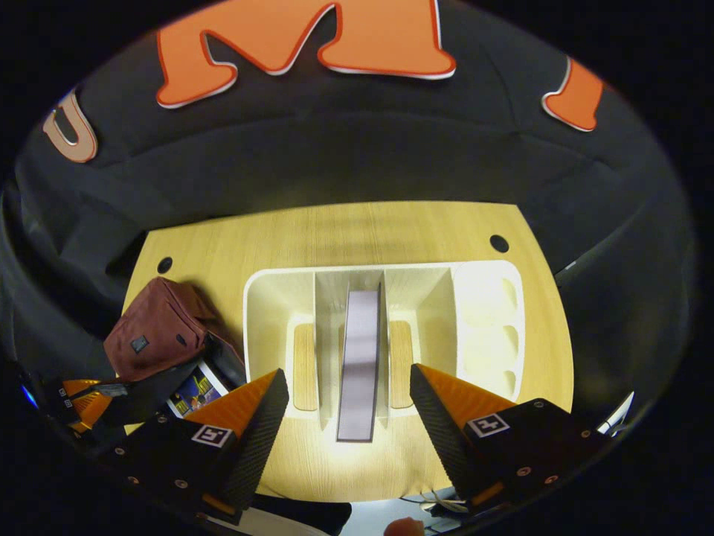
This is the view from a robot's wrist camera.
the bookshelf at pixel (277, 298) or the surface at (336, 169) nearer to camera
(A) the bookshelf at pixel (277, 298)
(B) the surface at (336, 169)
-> A
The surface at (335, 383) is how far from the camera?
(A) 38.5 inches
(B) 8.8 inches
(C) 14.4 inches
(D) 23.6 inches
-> C
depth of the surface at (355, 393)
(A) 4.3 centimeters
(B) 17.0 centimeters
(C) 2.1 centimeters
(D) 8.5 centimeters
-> B
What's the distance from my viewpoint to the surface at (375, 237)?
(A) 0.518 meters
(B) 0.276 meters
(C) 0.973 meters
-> A
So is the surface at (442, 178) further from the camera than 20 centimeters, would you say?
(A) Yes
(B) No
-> A
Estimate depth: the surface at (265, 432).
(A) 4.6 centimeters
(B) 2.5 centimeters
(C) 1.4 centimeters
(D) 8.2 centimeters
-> D
